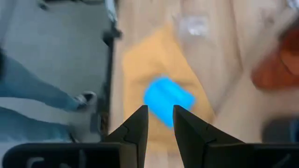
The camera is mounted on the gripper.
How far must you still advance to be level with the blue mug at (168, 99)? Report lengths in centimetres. 16.8
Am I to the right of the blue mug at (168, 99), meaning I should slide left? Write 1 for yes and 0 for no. 0
